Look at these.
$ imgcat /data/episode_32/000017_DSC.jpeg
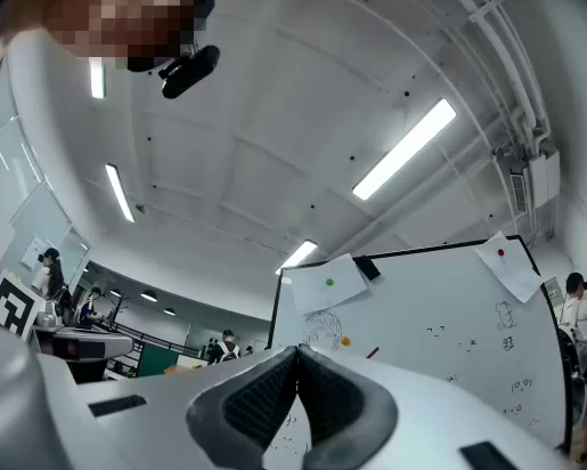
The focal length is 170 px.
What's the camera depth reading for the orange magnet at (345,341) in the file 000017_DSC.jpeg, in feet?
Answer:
1.7 feet
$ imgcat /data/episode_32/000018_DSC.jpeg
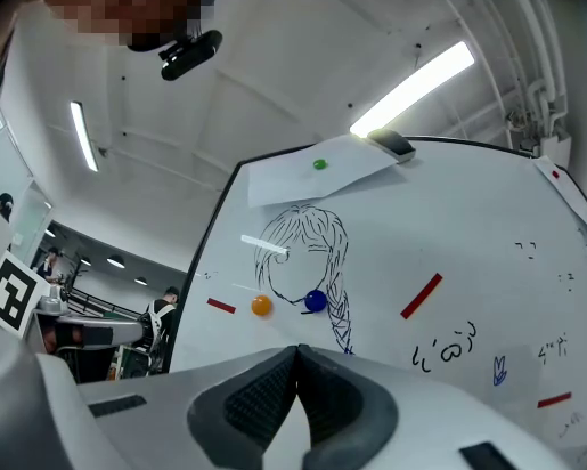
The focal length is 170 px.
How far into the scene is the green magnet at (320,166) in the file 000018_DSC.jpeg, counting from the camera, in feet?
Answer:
1.2 feet
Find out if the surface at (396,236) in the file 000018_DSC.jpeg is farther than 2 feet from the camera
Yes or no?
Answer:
No
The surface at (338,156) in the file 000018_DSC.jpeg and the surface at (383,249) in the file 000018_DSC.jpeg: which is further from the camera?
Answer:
The surface at (338,156) in the file 000018_DSC.jpeg
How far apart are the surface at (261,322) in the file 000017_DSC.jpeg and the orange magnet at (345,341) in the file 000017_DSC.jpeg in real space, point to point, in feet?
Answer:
16.6 feet
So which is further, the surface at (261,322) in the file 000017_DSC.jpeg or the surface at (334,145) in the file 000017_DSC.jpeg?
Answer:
The surface at (261,322) in the file 000017_DSC.jpeg
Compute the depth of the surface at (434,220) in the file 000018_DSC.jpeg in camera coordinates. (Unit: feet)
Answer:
0.8 feet
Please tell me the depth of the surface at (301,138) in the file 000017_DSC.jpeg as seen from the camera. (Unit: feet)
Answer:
7.5 feet
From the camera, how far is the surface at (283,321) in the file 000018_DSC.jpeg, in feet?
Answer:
0.7 feet
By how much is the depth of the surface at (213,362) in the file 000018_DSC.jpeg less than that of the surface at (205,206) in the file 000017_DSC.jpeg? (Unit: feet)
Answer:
10.7 feet
